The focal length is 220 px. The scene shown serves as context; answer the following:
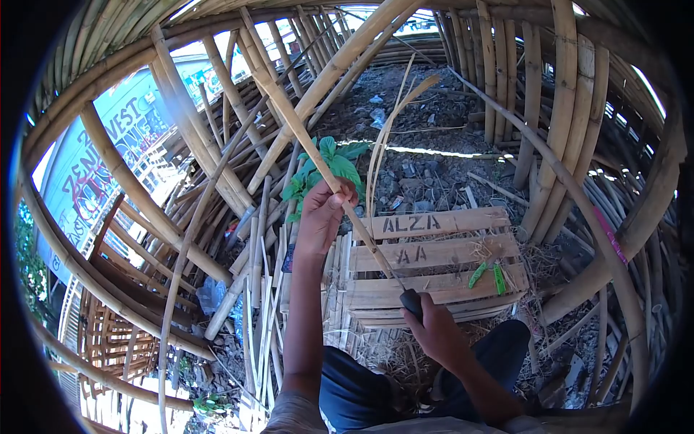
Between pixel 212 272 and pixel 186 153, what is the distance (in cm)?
184.5

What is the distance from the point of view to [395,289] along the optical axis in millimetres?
637

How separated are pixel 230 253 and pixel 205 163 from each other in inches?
26.35

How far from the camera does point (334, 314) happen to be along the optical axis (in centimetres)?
98.9

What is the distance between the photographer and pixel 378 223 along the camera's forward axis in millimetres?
794

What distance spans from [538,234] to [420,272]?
69.8 centimetres

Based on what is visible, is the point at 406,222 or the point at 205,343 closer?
the point at 406,222

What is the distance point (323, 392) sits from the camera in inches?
17.19

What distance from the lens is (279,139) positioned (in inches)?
37.53

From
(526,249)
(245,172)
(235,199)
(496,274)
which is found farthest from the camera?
(245,172)

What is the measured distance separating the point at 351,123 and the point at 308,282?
2.112 meters

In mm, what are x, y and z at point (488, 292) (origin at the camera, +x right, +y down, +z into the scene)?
(405, 238, 553)

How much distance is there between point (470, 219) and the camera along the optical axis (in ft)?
2.385

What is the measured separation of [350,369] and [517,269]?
1.931 ft

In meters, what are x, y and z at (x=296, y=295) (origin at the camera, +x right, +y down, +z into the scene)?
(-0.098, 0.138, 0.343)

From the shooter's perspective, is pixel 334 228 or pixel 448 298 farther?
pixel 448 298

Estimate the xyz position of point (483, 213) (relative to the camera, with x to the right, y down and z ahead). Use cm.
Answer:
(46.8, 0.3, 71.7)

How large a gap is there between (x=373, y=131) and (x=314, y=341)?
1.903m

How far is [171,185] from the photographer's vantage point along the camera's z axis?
2.137 meters

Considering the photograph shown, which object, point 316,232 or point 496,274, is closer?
point 316,232

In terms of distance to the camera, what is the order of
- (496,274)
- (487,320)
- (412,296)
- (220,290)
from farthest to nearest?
(220,290), (487,320), (496,274), (412,296)

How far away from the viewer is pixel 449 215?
0.762 meters

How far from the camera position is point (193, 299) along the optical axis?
1173mm
